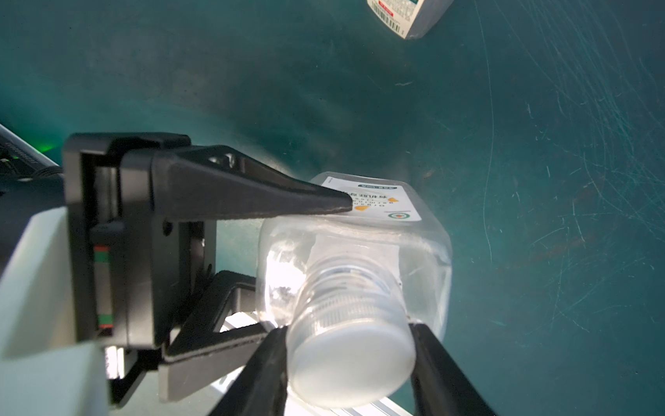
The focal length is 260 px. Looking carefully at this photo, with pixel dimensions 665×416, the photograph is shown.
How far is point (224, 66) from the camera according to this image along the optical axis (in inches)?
8.99

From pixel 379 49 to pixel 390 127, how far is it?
0.058m

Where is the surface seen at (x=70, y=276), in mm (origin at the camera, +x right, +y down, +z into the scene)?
(-87, 21, 93)

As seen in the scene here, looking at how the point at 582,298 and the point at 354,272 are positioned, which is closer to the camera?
the point at 354,272

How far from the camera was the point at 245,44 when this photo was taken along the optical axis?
0.220m

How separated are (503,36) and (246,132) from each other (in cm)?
22.3

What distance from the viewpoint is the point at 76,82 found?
10.05 inches

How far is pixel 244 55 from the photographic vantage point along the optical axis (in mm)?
223

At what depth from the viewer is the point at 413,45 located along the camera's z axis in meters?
0.200

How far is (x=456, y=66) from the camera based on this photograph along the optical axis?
200 millimetres

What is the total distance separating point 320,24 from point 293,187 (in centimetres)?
15.3

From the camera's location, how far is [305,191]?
4.35 inches

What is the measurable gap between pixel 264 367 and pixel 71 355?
0.133 feet

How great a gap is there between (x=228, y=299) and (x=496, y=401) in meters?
0.307

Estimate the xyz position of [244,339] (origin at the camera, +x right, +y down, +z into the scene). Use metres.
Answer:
(-0.037, 0.052, 0.117)

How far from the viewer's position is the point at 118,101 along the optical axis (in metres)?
0.254

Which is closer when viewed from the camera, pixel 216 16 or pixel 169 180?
pixel 169 180

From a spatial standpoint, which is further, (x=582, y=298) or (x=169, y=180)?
(x=582, y=298)

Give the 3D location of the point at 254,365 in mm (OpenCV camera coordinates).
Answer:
(-21, 40, 76)

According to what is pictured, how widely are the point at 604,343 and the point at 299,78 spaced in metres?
0.366

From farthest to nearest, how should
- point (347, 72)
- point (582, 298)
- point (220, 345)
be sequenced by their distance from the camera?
point (582, 298) → point (347, 72) → point (220, 345)

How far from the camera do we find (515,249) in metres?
0.234

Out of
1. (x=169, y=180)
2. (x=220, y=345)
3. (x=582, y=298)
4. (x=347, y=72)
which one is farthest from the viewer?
(x=582, y=298)
